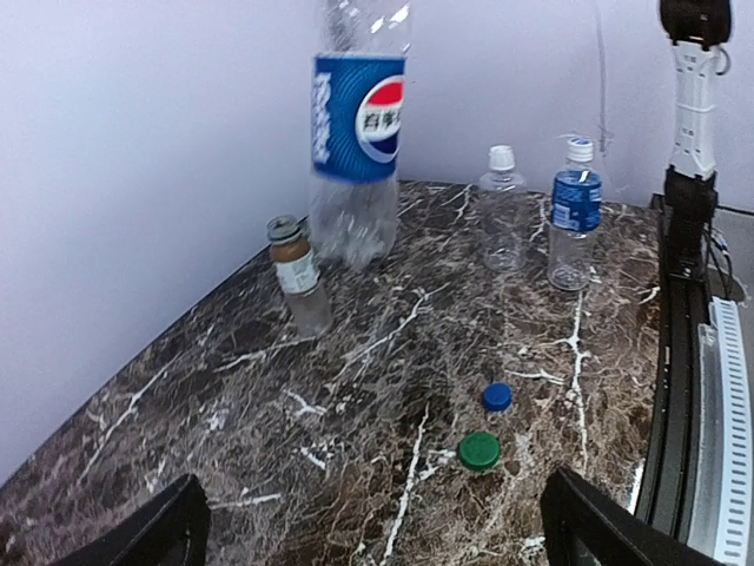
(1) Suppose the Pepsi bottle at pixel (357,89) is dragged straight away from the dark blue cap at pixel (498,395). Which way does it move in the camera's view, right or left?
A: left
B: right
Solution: A: left
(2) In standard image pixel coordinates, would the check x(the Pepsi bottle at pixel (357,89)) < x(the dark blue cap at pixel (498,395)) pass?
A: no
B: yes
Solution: B: yes
